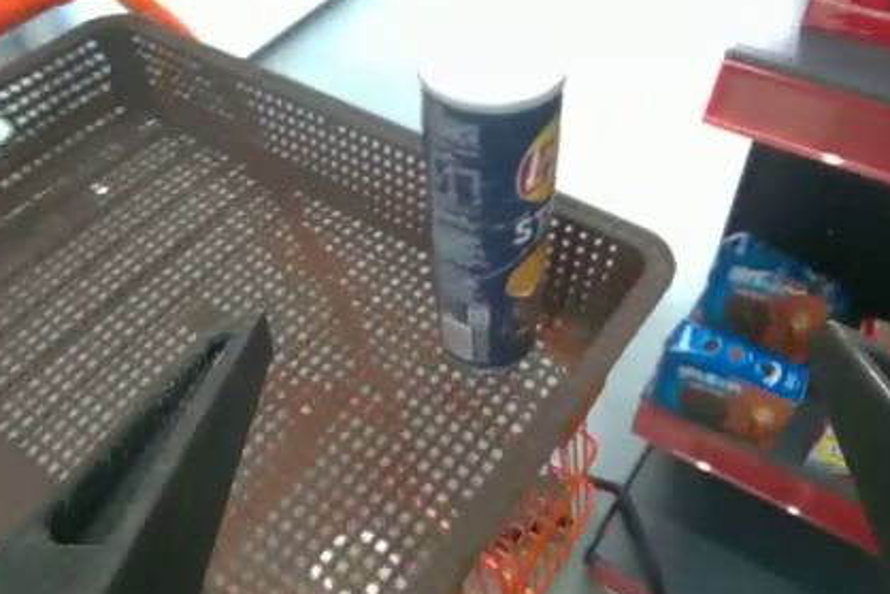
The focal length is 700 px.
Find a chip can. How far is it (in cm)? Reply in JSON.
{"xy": [492, 109], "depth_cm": 30.2}
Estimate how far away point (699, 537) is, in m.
1.15
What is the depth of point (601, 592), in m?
1.16
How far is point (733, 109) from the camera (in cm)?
44.8
